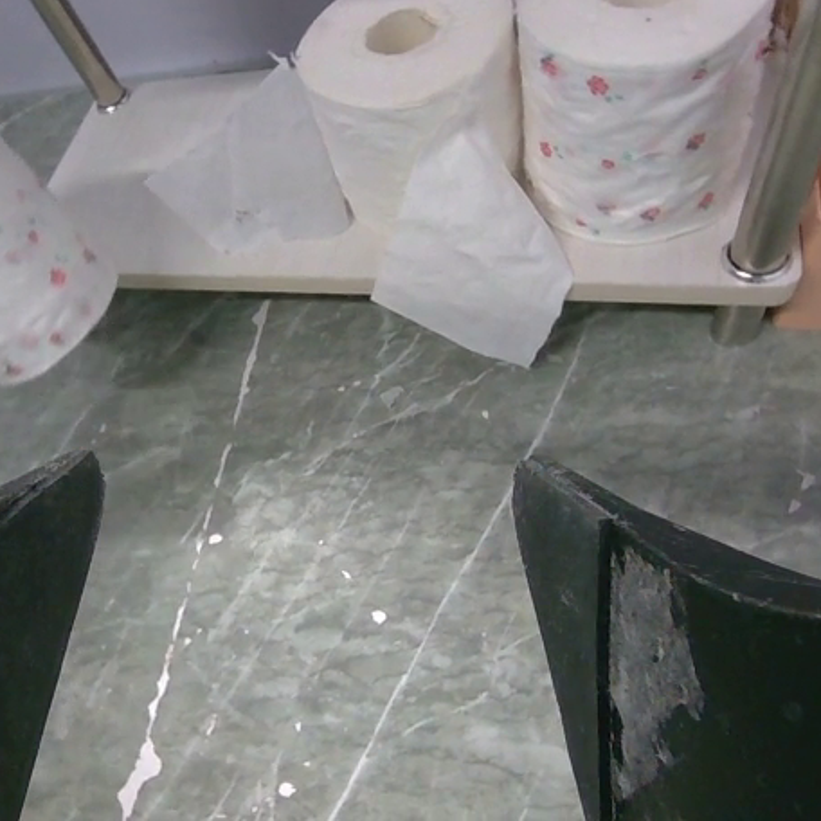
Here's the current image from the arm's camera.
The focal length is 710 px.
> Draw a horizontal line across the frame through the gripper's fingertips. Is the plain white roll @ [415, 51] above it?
Yes.
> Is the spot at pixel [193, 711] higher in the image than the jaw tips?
No.
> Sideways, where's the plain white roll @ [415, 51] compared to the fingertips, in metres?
0.041 metres to the right.
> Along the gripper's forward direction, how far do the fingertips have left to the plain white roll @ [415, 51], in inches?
10.2 inches.
